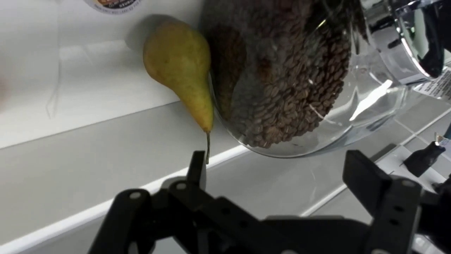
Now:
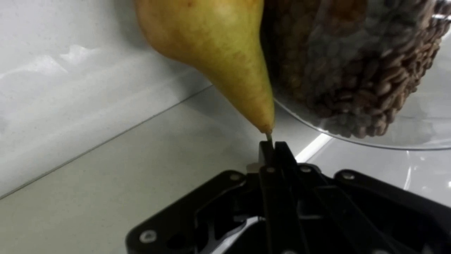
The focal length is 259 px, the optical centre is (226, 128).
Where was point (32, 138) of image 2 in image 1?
[73, 107]
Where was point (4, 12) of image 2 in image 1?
[81, 47]
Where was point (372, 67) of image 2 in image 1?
[250, 109]
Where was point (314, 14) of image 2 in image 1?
[231, 76]
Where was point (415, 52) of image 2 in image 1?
[271, 106]
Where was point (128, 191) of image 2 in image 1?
[117, 148]
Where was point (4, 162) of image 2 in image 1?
[56, 117]
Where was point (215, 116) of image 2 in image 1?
[181, 118]
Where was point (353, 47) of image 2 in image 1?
[244, 97]
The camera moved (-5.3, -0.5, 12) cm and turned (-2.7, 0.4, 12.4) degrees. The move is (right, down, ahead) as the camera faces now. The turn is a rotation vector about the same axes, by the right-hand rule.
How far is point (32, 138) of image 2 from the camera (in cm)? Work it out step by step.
In image 1: (73, 107)
Lens distortion: small
Without the rotation = (73, 107) rotated by (2.7, -0.4, -12.4) degrees = (68, 128)
Shift in x = 68 − 32 = 36 px
Pixels from centre = 68 − 226 = -158 px
Depth = (focal length × move right − pixels from centre × move ahead) / shift = (259 × (-5.3) − (-158) × 12) / 36 = (-1372.7 − (-1896)) / 36 = 523.3 / 36 = 14.5 cm
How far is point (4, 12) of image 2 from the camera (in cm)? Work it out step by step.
In image 1: (81, 47)
Lens distortion: small
Without the rotation = (81, 47) rotated by (2.7, -0.4, -12.4) degrees = (61, 67)
Shift in x = 61 − 4 = 57 px
Pixels from centre = 61 − 226 = -165 px
Depth = (focal length × move right − pixels from centre × move ahead) / shift = (259 × (-5.3) − (-165) × 12) / 57 = (-1372.7 − (-1980)) / 57 = 607.3 / 57 = 10.7 cm
